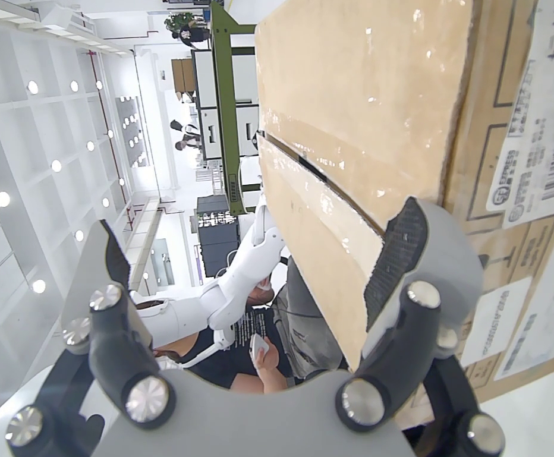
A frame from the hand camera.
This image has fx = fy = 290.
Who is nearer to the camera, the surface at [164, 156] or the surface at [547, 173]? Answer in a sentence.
When the surface at [164, 156] and the surface at [547, 173] are compared by distance to the camera, the closer is the surface at [547, 173].

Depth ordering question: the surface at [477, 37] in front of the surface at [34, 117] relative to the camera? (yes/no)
Yes

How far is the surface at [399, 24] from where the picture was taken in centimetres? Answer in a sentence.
The scene depth at the surface at [399, 24] is 9.1 cm.

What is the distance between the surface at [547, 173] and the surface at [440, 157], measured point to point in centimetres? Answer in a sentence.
The surface at [547, 173] and the surface at [440, 157] sit about 4.5 cm from each other.

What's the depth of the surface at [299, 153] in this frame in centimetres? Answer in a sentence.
The distance from the camera to the surface at [299, 153] comes out to 22.7 cm.

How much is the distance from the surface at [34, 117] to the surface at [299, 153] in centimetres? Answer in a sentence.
From the surface at [34, 117] to the surface at [299, 153] it is 622.6 cm.

